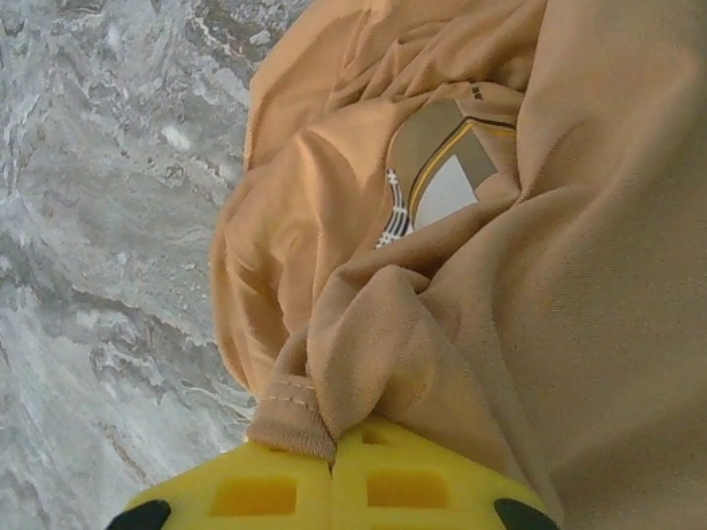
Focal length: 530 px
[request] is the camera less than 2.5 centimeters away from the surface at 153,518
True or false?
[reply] false
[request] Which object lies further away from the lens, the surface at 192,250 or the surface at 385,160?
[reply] the surface at 192,250
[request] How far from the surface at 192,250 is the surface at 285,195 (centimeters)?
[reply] 11.0 centimeters
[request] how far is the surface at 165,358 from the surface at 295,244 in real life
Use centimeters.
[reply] 16.6 centimeters
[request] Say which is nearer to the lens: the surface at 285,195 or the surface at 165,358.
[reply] the surface at 285,195
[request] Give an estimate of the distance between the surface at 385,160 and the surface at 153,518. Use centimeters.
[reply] 20.7 centimeters
